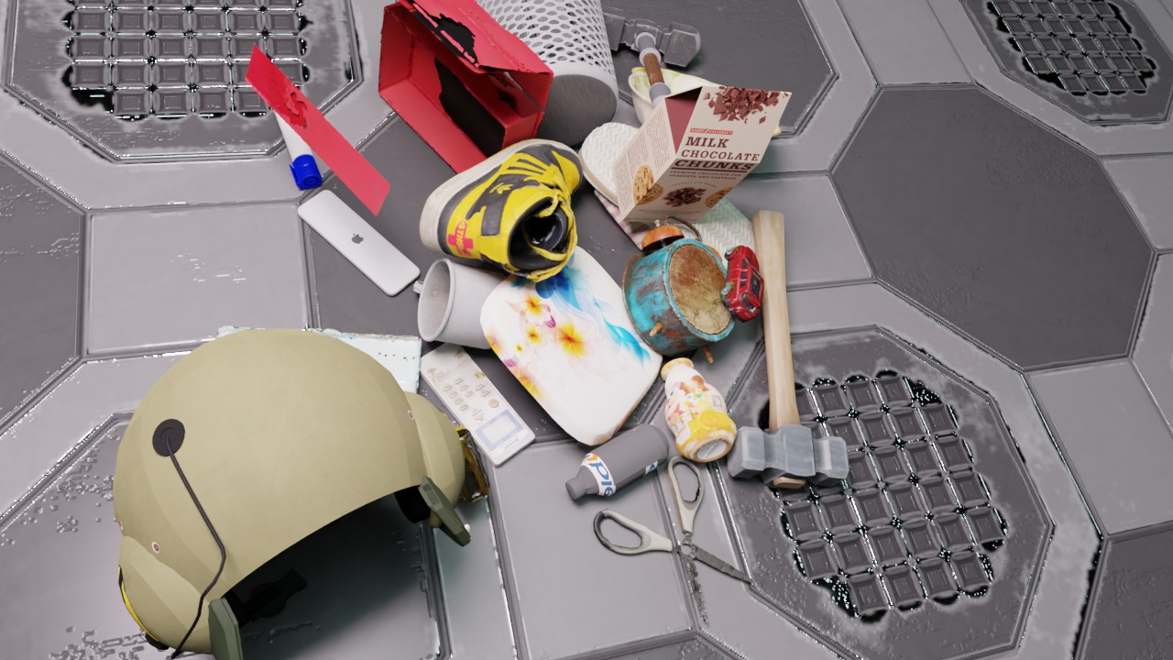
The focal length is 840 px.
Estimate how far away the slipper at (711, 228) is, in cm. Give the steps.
Edge pixels: (599, 127), (753, 248)
Real size across the view ≈ 23.1 cm
Size in the image = sqrt((753 - 599)^2 + (248 - 127)^2) = 196 px
Depth = focal length * real size / size in the image = 840 * 23.1 / 196 = 99.0 cm
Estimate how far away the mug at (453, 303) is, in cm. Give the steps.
Edge pixels: (437, 259), (488, 349)
Real size across the view ≈ 10.5 cm
Size in the image = sqrt((488 - 437)^2 + (349 - 259)^2) = 103 px
Depth = focal length * real size / size in the image = 840 * 10.5 / 103 = 85.6 cm
